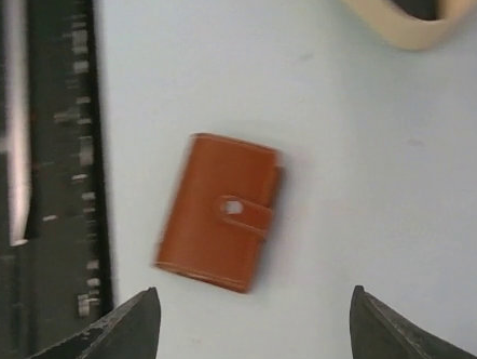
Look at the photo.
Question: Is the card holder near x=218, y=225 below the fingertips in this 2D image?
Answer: No.

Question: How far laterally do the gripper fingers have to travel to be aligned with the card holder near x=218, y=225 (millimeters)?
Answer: Roughly 26 millimeters left for the card holder near x=218, y=225.

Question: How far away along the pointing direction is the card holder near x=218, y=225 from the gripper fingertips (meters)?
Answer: About 0.140 meters along the axis.

